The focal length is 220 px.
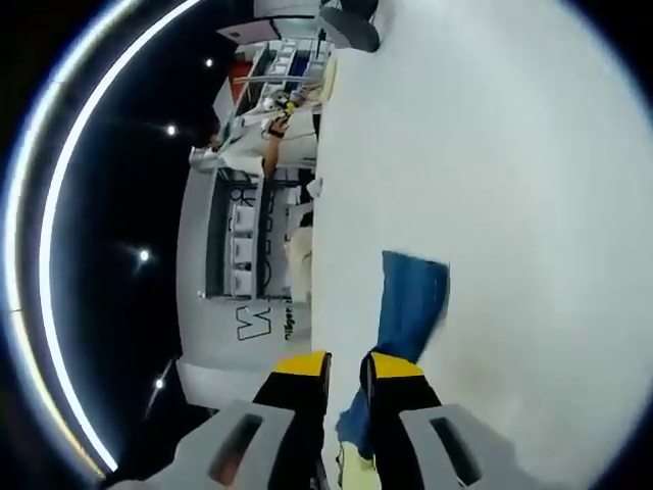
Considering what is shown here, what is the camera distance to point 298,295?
2.15 meters

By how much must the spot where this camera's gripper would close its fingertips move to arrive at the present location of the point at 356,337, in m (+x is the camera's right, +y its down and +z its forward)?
(0.014, 0.062, 0.171)

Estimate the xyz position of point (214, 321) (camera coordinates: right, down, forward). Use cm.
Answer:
(-162.9, 84.9, 240.7)

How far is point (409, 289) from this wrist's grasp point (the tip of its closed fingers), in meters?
0.07

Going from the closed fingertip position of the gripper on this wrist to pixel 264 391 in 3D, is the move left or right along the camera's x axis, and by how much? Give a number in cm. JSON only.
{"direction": "left", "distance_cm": 4.0}

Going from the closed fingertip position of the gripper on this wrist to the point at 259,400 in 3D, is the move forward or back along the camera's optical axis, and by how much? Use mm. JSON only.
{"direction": "back", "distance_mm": 66}

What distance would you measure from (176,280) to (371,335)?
309.0cm

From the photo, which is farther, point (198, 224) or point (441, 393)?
point (198, 224)

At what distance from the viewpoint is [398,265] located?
18.5 centimetres

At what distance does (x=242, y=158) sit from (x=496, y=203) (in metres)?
1.32

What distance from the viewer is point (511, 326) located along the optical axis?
2.73 inches

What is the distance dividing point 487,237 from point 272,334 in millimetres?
2809

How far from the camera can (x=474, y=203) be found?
0.10 meters

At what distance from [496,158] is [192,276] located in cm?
309.6

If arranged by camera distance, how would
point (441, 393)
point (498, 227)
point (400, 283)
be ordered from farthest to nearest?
1. point (400, 283)
2. point (441, 393)
3. point (498, 227)

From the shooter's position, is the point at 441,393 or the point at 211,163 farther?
the point at 211,163

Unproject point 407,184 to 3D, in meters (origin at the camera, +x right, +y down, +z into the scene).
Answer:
(0.058, -0.061, 0.170)

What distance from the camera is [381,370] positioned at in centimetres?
8.8

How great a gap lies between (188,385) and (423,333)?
10.654ft

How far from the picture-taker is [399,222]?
0.19m

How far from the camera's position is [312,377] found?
8.1 centimetres

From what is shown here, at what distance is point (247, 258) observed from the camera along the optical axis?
2.06 m

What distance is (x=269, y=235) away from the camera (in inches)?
102.88

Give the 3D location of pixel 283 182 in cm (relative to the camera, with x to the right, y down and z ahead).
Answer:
(-72.0, -95.4, 260.6)

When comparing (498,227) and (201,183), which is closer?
(498,227)

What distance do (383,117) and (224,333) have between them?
9.629 feet

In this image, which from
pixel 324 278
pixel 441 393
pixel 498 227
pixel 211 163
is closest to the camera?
pixel 498 227
